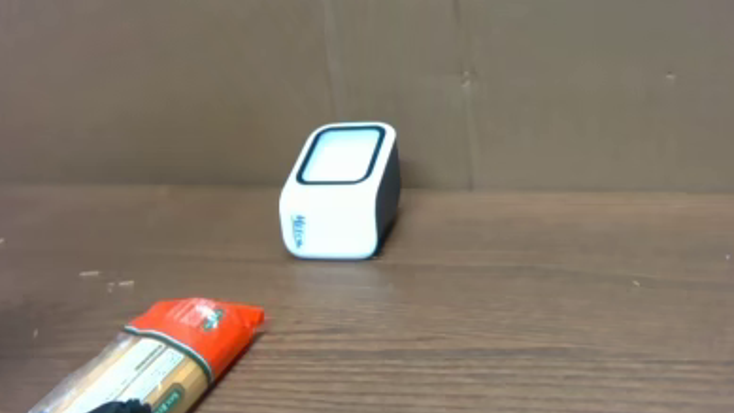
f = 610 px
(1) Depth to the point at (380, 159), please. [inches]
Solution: Close to 22.2in.
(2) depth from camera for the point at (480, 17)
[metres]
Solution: Somewhere near 0.585m.
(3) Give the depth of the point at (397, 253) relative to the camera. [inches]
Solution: Somewhere near 21.9in.
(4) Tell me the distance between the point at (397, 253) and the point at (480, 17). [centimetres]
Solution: Roughly 24.2cm in a straight line.
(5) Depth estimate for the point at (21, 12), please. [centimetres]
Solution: Looks like 80.5cm.
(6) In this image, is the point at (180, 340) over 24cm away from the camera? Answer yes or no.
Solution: yes
